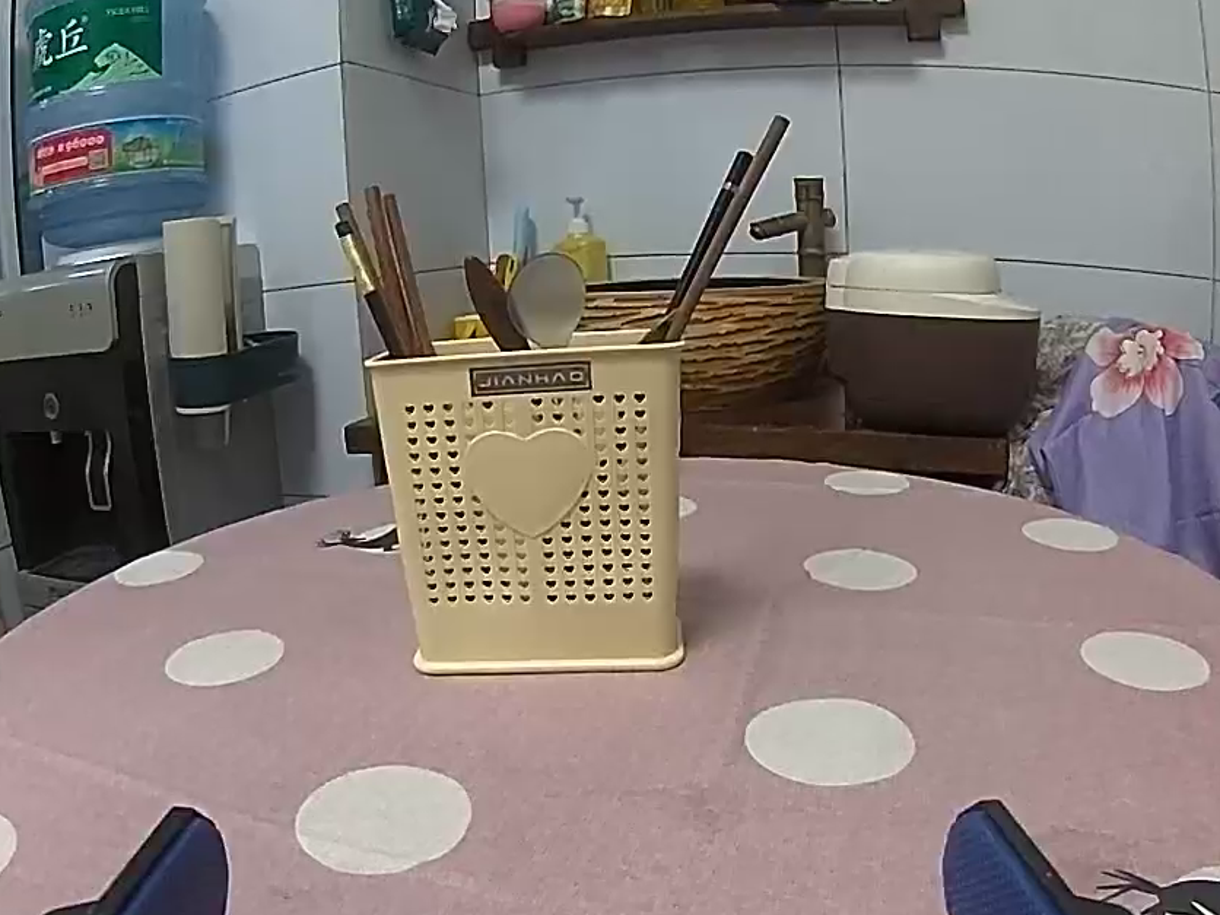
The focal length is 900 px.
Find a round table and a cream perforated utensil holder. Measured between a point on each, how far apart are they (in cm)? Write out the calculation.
Round table: pixel (584, 901), depth ≈ 28.0 cm
Cream perforated utensil holder: pixel (543, 507), depth ≈ 40.9 cm
Difference in the image plane ≈ 13.7 cm
Depth difference = 40.9 − 28.0 = 12.9 cm
Straight-line distance = √(difference in the image plane² + depth difference²) = √(13.7² + 12.9²) = 18.8 cm
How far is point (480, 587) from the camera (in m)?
0.428
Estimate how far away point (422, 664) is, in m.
0.446
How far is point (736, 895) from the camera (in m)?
0.278
